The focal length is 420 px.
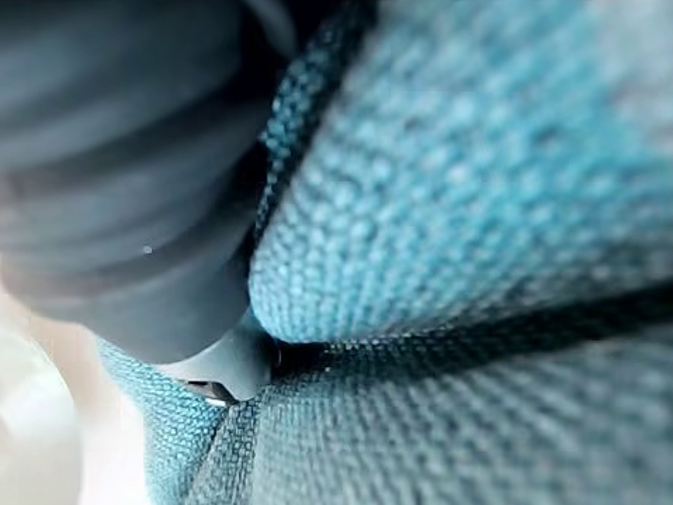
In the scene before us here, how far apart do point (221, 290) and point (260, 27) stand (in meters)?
0.040

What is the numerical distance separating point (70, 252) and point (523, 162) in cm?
5.8

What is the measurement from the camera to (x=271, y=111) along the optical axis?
0.064 metres

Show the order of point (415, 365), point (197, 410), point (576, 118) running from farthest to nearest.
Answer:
1. point (197, 410)
2. point (415, 365)
3. point (576, 118)

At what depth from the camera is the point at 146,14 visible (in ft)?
0.143

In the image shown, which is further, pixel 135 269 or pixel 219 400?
pixel 219 400

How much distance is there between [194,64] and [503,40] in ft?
0.110

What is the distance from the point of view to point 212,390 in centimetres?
8.1

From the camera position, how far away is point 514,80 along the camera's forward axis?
44 mm

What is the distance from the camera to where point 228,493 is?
0.079 m

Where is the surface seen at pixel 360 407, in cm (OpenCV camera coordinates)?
(0.3, 2.3, 6.2)

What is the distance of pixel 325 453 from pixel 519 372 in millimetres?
29

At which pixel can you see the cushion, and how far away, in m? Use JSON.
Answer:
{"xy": [524, 335], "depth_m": 0.056}

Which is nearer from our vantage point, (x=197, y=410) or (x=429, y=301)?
(x=429, y=301)

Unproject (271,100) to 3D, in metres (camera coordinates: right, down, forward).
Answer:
(-0.010, -0.022, 0.063)

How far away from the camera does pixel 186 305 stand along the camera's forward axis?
6.7 centimetres

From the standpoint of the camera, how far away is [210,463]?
88mm

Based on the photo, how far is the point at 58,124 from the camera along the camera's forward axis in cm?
4.5
